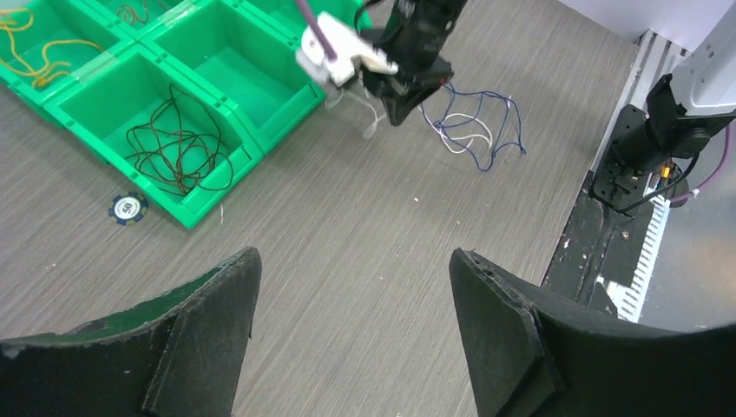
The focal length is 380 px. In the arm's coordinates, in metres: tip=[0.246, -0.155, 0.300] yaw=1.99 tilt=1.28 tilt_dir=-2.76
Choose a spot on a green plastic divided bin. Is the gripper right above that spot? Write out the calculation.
Green plastic divided bin: at (111, 103)
Spot straight below the gripper: (329, 330)
Error right in the picture ≈ -0.263 m
Error up in the picture ≈ 0.240 m
Picture right, in the arm's axes = (cos(yaw), sin(yaw)) = (cos(1.99), sin(1.99)) = (-0.407, 0.913)
Picture up, in the arm's axes = (-sin(yaw), cos(yaw)) = (-0.913, -0.407)
Move = error right × picture right + error up × picture up = -0.263 × (-0.407, 0.913) + 0.240 × (-0.913, -0.407) = (-0.112, -0.338) m
Target = tip + move = (0.246, -0.155) + (-0.112, -0.338) = (0.134, -0.493) m
Distance to move = √((-0.112)² + (-0.338)²) = 0.356 m
Lined up (within 0.02 m)? 0.356 ≥ 0.02, so no
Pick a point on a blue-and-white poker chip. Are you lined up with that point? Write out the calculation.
Blue-and-white poker chip: at (128, 208)
Spot straight below the gripper: (329, 330)
Error right in the picture ≈ -0.235 m
Error up in the picture ≈ 0.128 m
Picture right, in the arm's axes = (cos(yaw), sin(yaw)) = (cos(1.99), sin(1.99)) = (-0.407, 0.913)
Picture up, in the arm's axes = (-sin(yaw), cos(yaw)) = (-0.913, -0.407)
Move = error right × picture right + error up × picture up = -0.235 × (-0.407, 0.913) + 0.128 × (-0.913, -0.407) = (-0.021, -0.267) m
Target = tip + move = (0.246, -0.155) + (-0.021, -0.267) = (0.225, -0.422) m
Distance to move = √((-0.021)² + (-0.267)²) = 0.268 m
Lined up (within 0.02 m)? 0.268 ≥ 0.02, so no
